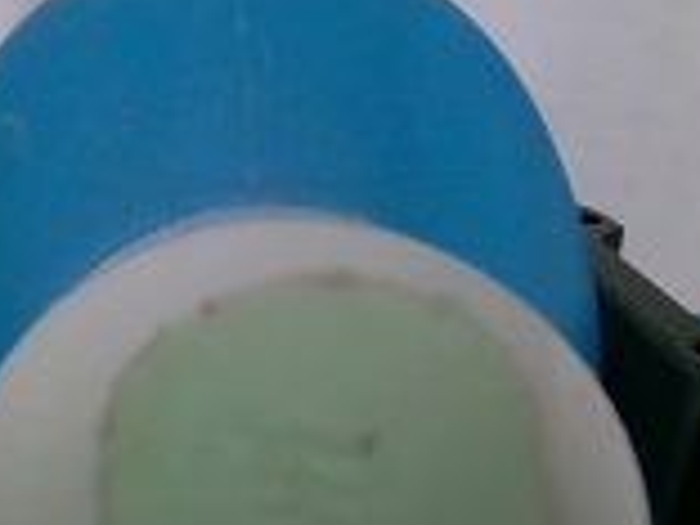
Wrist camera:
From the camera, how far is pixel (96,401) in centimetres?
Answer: Maybe 6.0 cm.
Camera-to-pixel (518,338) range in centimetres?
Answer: 6.7 cm from the camera.
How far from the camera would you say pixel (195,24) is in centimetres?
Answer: About 8.5 cm from the camera.
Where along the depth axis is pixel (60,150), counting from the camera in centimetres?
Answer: Roughly 8.0 cm from the viewpoint.
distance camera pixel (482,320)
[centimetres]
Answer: It's about 6.6 cm away.
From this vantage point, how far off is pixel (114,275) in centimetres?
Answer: Roughly 6.5 cm from the viewpoint.
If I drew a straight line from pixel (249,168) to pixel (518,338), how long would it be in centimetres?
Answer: Best guess: 2.4 cm.
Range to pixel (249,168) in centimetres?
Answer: That's 7.7 cm.
